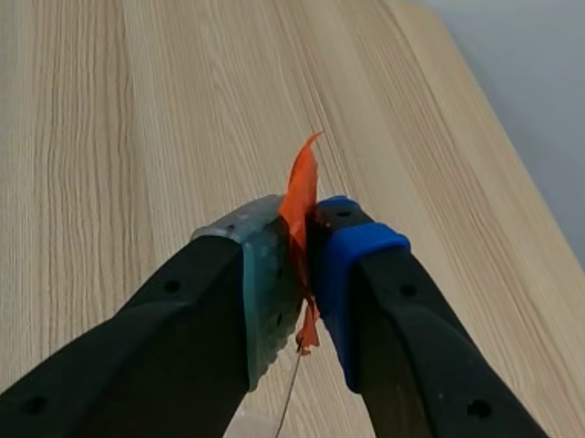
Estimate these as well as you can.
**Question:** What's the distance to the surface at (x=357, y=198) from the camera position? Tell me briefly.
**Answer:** The depth is 0.561 m.

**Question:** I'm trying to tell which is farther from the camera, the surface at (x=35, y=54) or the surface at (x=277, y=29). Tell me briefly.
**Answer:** The surface at (x=277, y=29) sits farther back.

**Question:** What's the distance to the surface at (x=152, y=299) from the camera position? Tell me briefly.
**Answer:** I'd say 0.090 m.

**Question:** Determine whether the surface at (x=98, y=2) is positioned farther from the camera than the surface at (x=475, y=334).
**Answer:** yes

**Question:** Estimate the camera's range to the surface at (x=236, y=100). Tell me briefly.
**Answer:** 0.596 m or so.

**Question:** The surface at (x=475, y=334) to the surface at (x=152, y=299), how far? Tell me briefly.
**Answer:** Close to 0.457 m.

